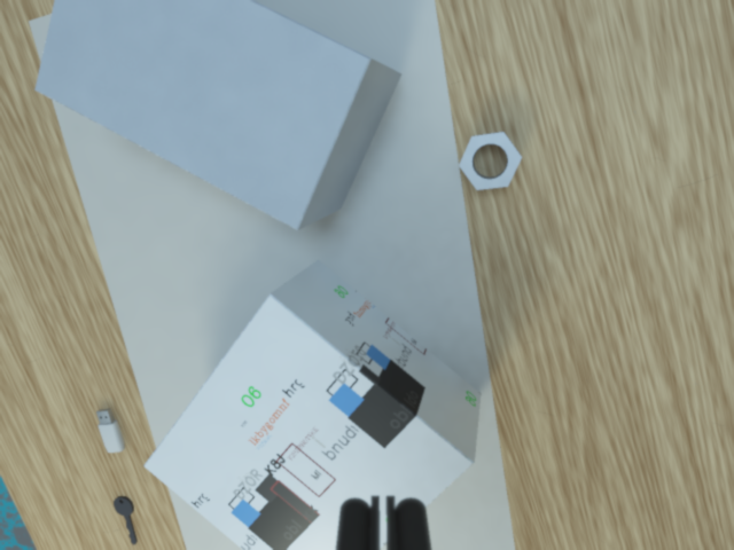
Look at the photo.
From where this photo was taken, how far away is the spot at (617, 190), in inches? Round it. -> about 13 inches
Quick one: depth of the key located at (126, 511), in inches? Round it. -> about 19 inches
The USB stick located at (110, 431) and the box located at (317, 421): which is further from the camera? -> the USB stick
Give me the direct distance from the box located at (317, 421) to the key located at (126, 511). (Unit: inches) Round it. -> about 11 inches
